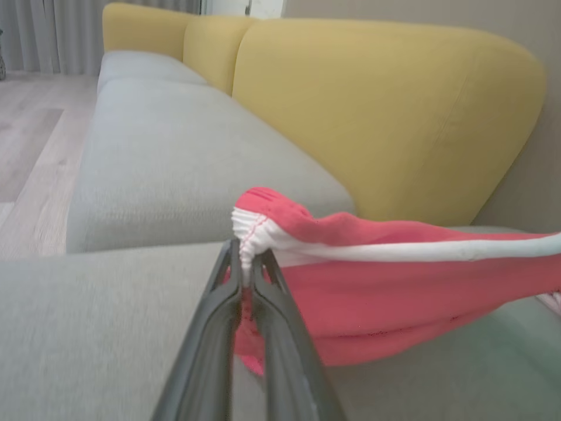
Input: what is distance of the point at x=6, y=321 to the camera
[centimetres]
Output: 18.8 centimetres
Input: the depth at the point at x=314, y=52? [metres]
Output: 0.840 metres
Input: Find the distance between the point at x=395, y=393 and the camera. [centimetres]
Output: 21.6 centimetres
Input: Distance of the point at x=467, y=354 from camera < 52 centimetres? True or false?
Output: True
